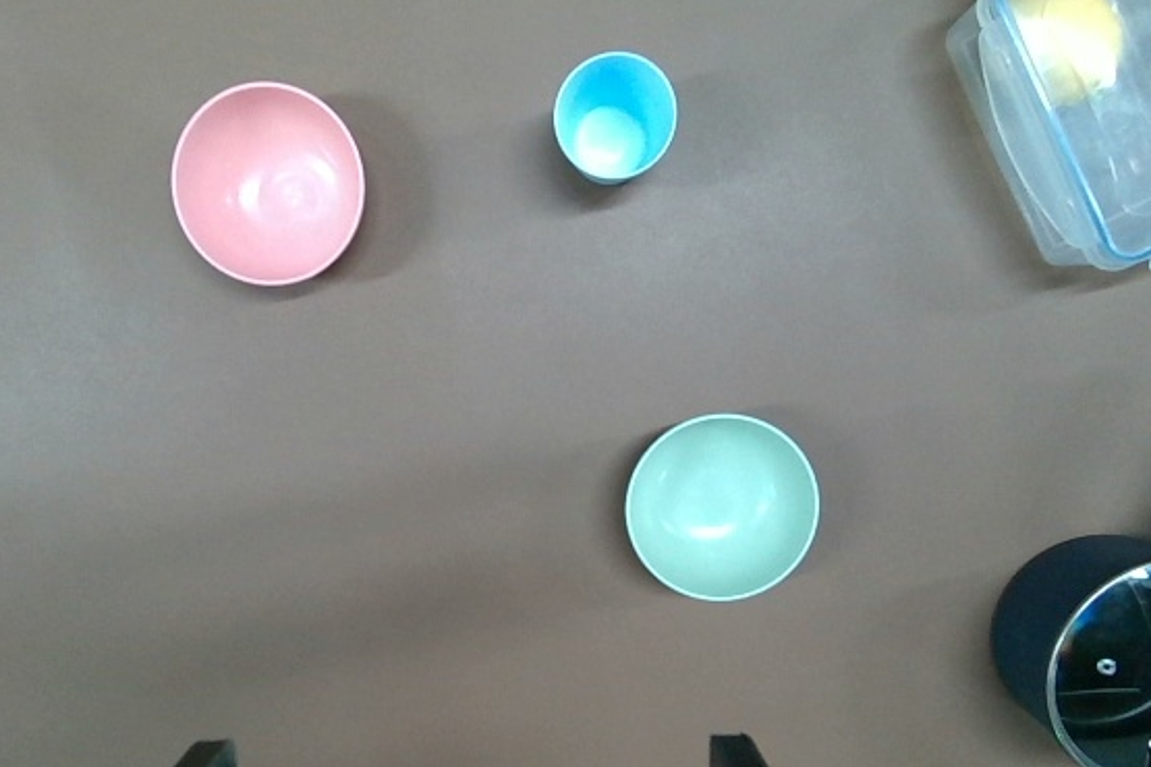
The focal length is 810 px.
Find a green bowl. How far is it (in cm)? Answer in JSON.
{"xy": [724, 492], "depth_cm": 61.2}
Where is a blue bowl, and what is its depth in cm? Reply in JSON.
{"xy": [614, 110], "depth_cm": 57.0}
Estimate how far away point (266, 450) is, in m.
0.628
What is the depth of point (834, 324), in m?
0.589
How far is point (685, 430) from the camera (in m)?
0.595
